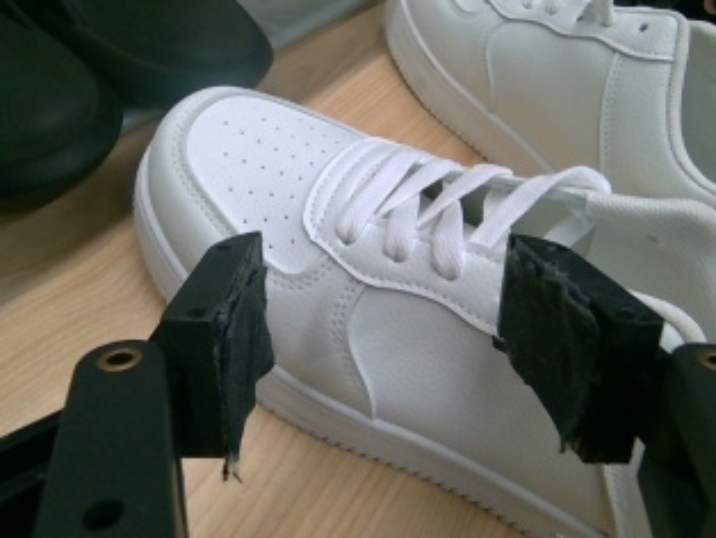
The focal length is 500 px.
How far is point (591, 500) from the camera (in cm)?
13.9
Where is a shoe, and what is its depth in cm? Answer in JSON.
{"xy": [393, 381], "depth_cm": 15.2}
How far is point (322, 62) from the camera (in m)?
0.308
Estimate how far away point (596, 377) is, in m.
0.074
